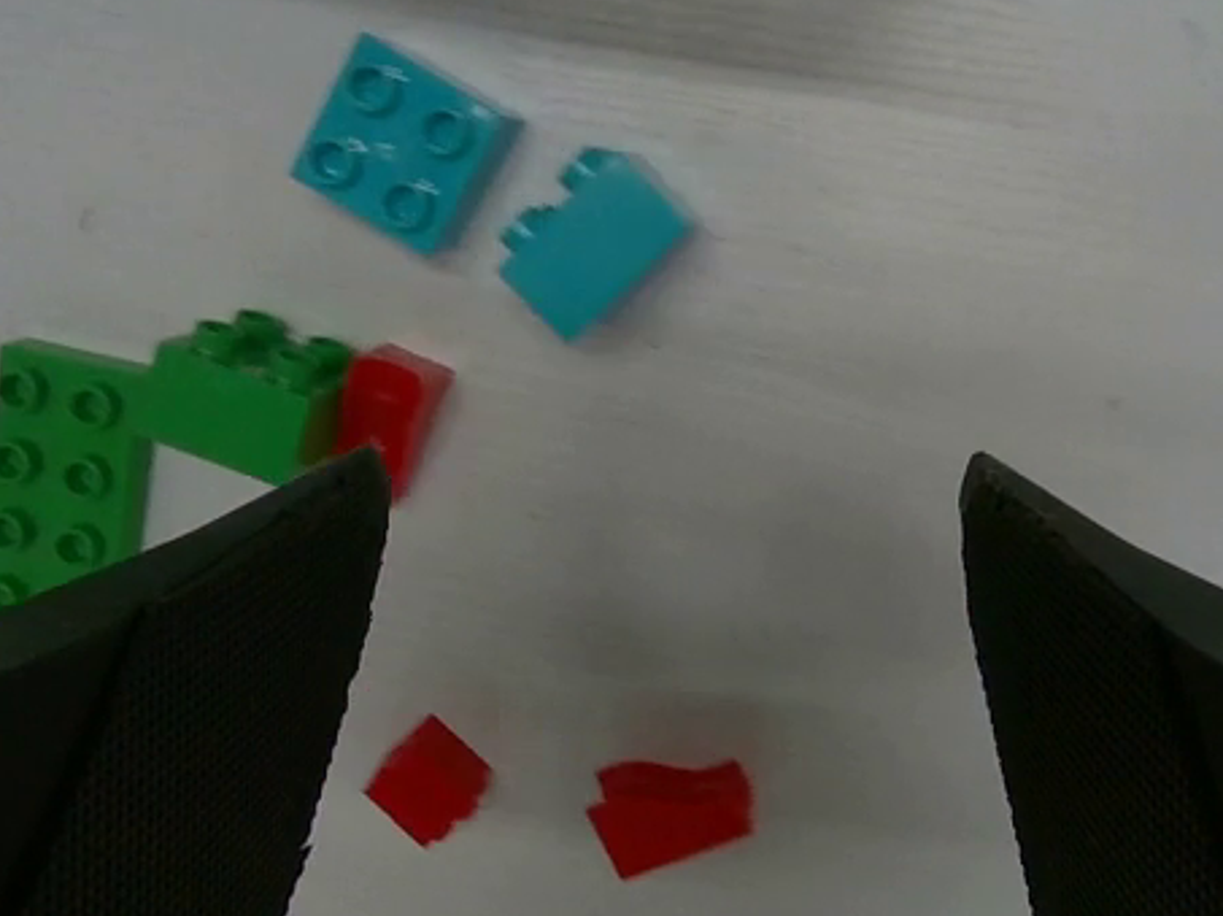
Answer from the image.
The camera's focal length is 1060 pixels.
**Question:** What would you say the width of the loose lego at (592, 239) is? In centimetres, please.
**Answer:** Close to 2.1 cm.

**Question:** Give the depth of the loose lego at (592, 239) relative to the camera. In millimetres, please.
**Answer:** It's about 192 mm away.

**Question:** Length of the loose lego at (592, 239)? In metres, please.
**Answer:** close to 0.033 m

